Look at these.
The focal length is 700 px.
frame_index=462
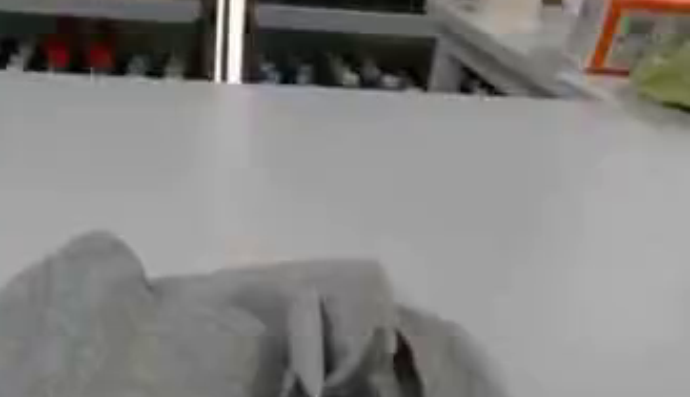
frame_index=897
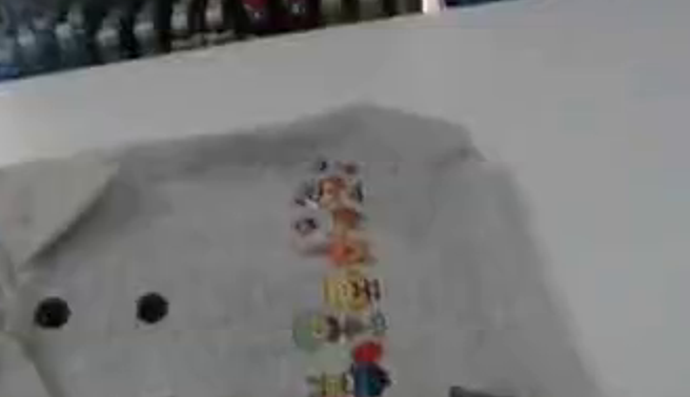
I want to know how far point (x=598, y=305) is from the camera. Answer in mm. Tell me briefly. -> The camera depth at point (x=598, y=305) is 282 mm.
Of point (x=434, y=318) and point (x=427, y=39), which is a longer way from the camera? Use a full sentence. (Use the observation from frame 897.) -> Comparing point (x=434, y=318) with point (x=427, y=39), the object at greater depth is point (x=427, y=39).
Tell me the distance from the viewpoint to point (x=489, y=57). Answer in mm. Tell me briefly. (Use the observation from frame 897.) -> Point (x=489, y=57) sits 486 mm from the camera.
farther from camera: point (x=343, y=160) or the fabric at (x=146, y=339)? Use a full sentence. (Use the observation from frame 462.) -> Between point (x=343, y=160) and the fabric at (x=146, y=339), the more distant from the lens is point (x=343, y=160).
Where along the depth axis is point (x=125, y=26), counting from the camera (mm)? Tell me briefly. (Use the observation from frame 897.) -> The range from the camera to point (x=125, y=26) is 1385 mm.
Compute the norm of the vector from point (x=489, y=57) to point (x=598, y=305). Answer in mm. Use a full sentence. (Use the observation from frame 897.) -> The direct distance between point (x=489, y=57) and point (x=598, y=305) works out to 246 mm.
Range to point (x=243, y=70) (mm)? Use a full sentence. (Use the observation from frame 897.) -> Seen from the camera, point (x=243, y=70) lies at a depth of 526 mm.
